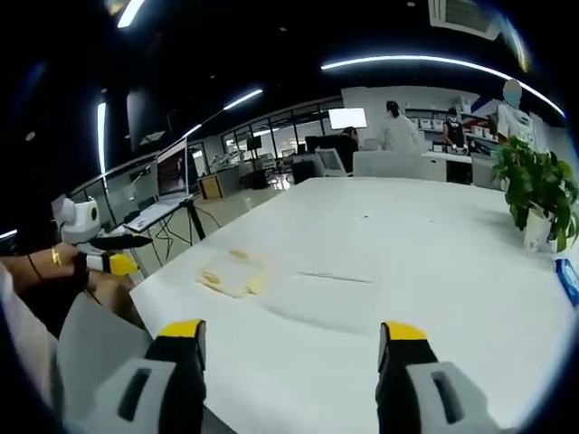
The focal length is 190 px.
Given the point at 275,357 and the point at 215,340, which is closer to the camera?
the point at 275,357

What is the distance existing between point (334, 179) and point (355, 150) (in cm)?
136.5

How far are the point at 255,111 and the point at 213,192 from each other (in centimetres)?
275.7

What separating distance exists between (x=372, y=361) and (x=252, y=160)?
5542 mm

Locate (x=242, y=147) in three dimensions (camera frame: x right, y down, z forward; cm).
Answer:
(-146.5, -254.3, 527.6)

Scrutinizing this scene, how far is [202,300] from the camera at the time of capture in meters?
0.345

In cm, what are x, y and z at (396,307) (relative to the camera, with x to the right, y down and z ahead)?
(16.6, 11.9, 24.6)

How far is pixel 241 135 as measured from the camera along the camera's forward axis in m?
5.180

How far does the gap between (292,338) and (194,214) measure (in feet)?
2.672

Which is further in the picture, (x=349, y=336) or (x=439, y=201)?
(x=439, y=201)

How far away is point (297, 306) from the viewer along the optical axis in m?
0.300

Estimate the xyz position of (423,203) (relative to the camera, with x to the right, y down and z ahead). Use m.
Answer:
(0.491, -0.101, 0.571)

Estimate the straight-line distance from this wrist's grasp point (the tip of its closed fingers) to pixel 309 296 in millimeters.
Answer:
198

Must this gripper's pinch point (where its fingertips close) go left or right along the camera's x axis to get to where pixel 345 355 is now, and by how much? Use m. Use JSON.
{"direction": "right", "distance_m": 0.059}

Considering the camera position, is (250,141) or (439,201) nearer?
(439,201)

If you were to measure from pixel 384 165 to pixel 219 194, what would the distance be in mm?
4676

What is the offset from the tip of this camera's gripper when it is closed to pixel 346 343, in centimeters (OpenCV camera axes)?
(6.4, 9.6, 9.0)

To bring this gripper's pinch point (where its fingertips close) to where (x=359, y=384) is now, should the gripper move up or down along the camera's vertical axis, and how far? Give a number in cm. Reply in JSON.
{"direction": "down", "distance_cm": 12.4}

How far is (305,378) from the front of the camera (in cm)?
18.2

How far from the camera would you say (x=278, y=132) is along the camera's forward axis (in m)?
5.144

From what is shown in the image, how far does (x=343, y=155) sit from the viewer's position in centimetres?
220.0

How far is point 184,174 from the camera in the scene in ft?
2.056

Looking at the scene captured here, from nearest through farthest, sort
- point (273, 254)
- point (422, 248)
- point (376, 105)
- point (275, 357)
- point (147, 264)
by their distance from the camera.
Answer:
point (275, 357) → point (422, 248) → point (273, 254) → point (147, 264) → point (376, 105)

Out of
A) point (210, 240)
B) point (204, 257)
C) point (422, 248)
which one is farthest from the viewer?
point (210, 240)

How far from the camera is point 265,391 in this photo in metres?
0.171

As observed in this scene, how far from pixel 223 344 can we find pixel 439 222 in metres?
0.607

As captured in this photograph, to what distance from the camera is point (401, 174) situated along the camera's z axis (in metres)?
0.969
